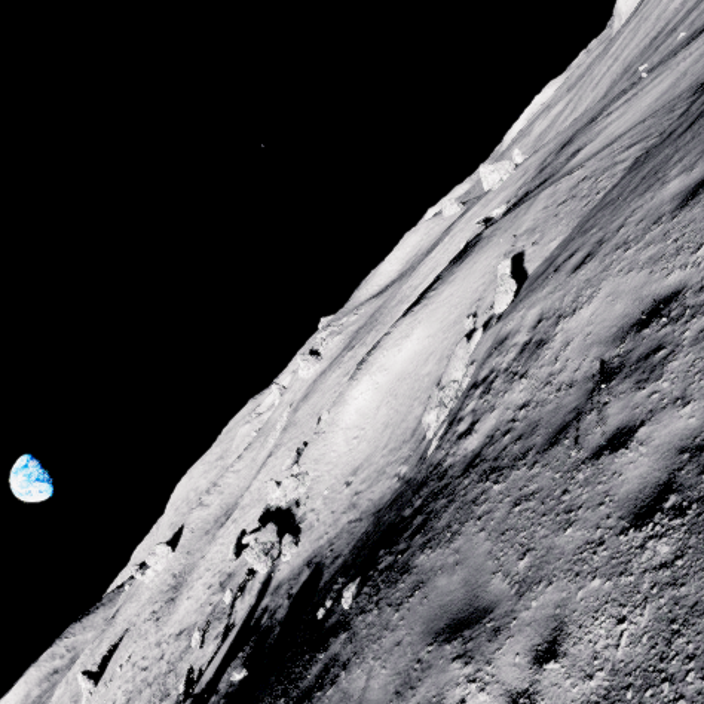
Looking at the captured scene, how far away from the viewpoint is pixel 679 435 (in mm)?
3893

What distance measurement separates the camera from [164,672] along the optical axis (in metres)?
33.0

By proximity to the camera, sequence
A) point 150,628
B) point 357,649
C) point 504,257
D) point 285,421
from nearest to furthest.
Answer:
1. point 357,649
2. point 504,257
3. point 150,628
4. point 285,421

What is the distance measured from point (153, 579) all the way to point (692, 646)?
228 feet

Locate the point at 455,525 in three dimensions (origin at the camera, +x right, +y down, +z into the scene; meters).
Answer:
(1.45, 2.37, 6.64)

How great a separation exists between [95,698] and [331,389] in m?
37.8

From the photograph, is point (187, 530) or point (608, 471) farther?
point (187, 530)

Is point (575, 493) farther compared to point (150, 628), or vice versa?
point (150, 628)

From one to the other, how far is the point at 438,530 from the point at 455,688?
276 cm

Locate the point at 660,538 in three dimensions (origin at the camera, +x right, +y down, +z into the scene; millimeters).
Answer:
(2225, 1333, 3388)

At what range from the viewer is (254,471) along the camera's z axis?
5813cm

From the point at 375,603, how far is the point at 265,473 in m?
39.8

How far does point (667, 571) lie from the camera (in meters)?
3.16

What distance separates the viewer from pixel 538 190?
18517 mm

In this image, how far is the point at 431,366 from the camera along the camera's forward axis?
15.2 m

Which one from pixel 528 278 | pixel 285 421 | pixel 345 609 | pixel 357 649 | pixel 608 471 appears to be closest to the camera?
pixel 608 471

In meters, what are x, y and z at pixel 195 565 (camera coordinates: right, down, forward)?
(-15.72, 21.49, 50.39)

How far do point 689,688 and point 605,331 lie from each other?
4.59m

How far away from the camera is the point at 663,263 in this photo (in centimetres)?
592

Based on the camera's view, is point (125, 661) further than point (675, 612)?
Yes

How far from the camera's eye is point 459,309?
51.4 ft

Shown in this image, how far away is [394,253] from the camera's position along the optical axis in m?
75.4

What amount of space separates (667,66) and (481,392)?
19111 millimetres
